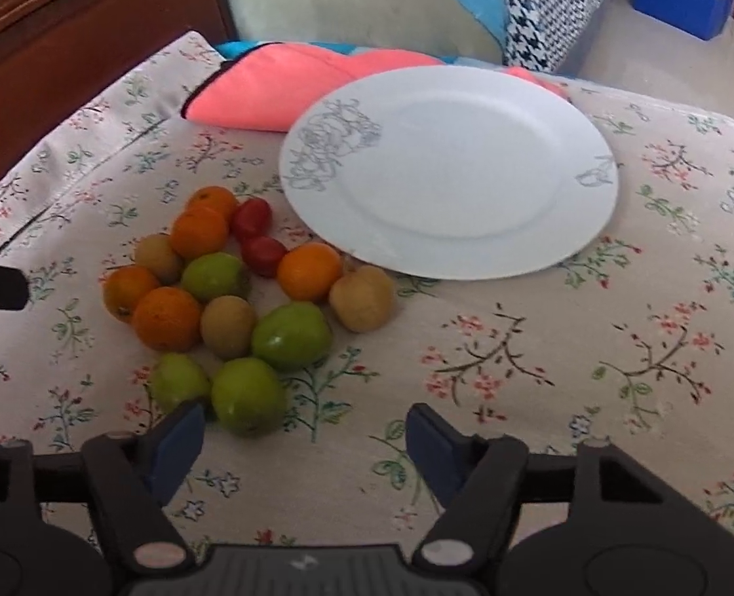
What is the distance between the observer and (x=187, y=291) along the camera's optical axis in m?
0.22

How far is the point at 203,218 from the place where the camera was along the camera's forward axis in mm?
243

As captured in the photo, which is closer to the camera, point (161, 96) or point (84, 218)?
point (84, 218)

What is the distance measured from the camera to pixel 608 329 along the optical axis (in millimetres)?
212

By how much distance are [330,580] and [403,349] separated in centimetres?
16.5

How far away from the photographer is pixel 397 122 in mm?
318

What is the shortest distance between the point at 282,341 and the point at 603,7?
4.347ft

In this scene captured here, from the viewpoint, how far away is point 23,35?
11.57 inches

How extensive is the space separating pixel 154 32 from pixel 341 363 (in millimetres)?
420

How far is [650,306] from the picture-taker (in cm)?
21.8

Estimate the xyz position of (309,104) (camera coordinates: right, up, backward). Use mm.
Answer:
(-39, 142, -337)

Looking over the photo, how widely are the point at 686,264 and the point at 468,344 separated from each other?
0.14m

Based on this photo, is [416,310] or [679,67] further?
[679,67]

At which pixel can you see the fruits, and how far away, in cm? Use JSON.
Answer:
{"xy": [236, 290], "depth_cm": 22.9}

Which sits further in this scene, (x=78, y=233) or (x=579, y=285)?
(x=78, y=233)

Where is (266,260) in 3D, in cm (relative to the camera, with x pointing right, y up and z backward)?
(-5.1, 1.9, -24.4)

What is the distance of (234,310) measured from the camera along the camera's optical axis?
0.702 ft

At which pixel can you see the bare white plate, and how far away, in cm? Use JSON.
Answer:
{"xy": [446, 164], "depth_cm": 28.9}

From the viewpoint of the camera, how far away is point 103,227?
0.30 meters
